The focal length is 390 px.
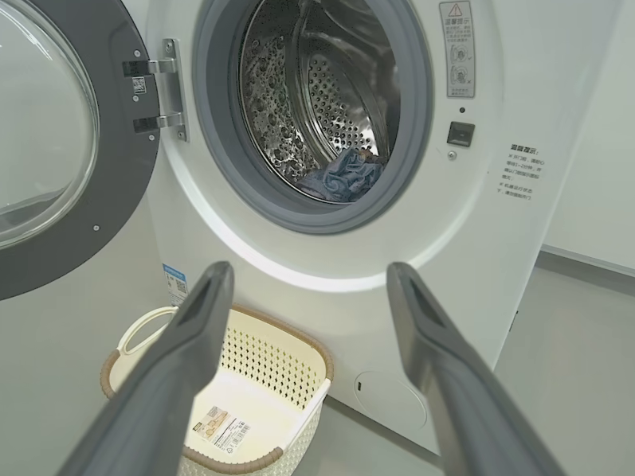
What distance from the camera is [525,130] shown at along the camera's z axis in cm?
36.4

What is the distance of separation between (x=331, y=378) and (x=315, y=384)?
0.289ft

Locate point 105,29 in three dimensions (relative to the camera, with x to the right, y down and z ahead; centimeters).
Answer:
(-26.5, -26.2, 48.7)

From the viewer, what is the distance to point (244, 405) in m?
0.65

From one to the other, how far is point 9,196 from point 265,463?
1.445 ft

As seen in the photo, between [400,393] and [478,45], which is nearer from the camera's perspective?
[478,45]

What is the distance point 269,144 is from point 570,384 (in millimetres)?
771

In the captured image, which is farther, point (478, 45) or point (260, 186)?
point (260, 186)

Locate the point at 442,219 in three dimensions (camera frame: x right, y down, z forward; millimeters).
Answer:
(138, -21, 445)

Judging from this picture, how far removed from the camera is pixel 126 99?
20.89 inches

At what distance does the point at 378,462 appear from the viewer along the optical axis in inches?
23.12

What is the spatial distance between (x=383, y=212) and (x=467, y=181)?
10.6cm

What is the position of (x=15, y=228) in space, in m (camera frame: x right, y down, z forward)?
(-0.375, -0.013, 0.461)

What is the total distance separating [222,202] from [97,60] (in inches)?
9.76

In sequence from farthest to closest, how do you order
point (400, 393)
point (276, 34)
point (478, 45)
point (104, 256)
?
1. point (104, 256)
2. point (276, 34)
3. point (400, 393)
4. point (478, 45)

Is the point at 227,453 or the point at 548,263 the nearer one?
the point at 227,453

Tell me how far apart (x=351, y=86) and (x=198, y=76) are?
18.72 inches

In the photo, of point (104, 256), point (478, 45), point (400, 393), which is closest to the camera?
point (478, 45)

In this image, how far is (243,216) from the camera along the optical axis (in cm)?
61.0

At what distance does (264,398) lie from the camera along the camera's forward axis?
0.66 metres

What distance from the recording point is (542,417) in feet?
2.19

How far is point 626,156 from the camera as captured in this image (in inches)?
34.30

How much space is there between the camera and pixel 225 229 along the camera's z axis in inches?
24.92
